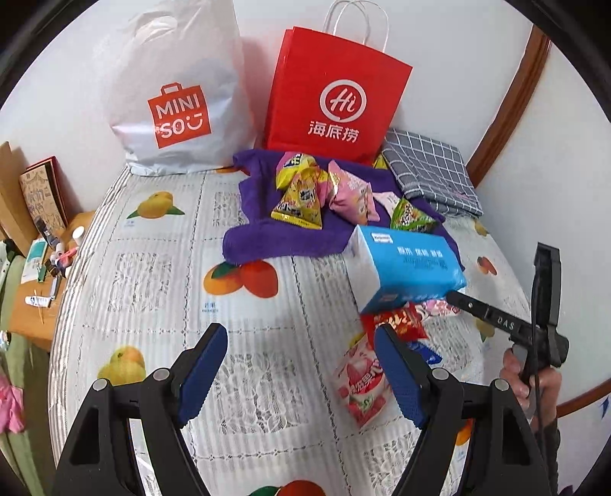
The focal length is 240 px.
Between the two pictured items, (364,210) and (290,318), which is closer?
(290,318)

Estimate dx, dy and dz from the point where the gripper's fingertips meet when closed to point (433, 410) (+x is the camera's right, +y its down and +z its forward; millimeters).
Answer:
(42, 12, -75)

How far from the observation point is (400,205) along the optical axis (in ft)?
1.238

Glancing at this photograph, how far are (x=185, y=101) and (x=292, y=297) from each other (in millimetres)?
318

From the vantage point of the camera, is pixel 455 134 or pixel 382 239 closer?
pixel 382 239

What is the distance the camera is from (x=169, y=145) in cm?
29.2

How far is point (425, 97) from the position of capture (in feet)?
1.382

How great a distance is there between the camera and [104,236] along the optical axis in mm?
237

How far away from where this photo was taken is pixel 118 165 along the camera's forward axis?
1.327 feet

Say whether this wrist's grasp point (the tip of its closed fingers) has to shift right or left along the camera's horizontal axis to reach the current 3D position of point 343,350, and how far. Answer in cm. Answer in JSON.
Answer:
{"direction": "right", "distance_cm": 4.4}

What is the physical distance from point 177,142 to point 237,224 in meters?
0.175

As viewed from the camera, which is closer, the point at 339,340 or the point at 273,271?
the point at 339,340

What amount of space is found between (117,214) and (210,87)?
22.8 cm

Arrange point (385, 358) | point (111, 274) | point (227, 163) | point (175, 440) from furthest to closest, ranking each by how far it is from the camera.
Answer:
point (227, 163), point (111, 274), point (385, 358), point (175, 440)

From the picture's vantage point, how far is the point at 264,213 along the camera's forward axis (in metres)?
0.296

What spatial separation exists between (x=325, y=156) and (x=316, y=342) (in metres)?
0.350

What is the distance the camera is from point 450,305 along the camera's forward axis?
0.259 meters

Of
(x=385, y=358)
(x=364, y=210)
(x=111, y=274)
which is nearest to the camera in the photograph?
(x=385, y=358)

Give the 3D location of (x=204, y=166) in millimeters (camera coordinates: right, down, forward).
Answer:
(-169, -173, 363)

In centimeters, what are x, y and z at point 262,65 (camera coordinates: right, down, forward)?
(-7.5, -38.9, 32.9)

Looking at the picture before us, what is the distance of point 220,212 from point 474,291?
1.453ft

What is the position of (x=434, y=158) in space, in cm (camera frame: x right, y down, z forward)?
(36.4, -29.2, 52.0)

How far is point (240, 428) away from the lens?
0.521 ft

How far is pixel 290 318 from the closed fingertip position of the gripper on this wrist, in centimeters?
11.2

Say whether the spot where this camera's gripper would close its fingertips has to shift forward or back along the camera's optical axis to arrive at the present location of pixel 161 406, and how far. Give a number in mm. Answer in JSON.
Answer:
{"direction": "back", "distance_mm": 78}

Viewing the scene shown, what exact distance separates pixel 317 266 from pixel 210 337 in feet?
0.678

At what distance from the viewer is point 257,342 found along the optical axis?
0.709ft
